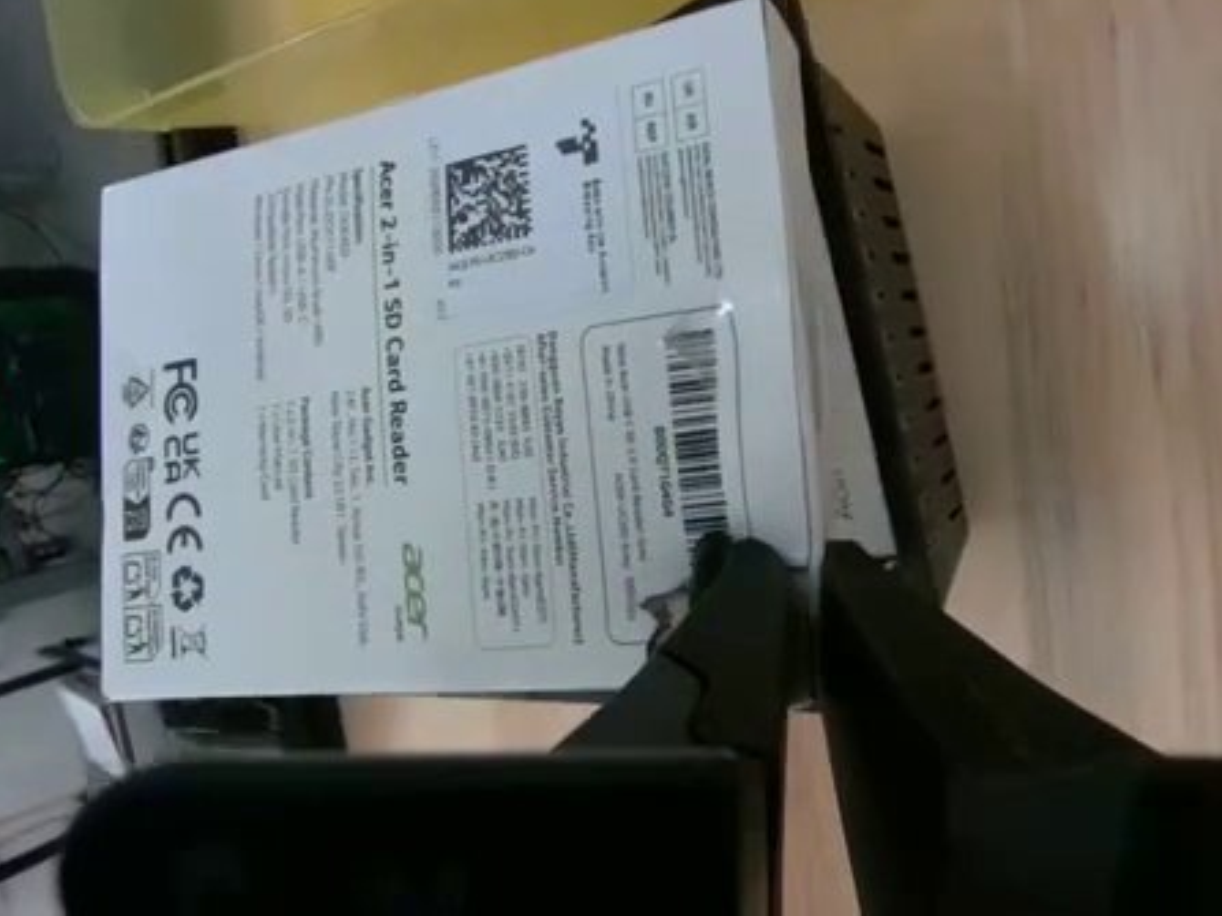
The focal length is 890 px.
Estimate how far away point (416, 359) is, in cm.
12.2
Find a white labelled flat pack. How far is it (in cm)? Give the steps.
Position in the image: (463, 343)
Edge pixels: (401, 105), (515, 693)
Size in the image = √((515 − 401)² + (693 − 105)²) = 599 px
True size ≈ 8.4 cm
Depth = focal length × true size / size in the image = 890 × 8.4 / 599 = 12.5 cm
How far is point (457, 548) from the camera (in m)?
0.118
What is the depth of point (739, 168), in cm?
10.9
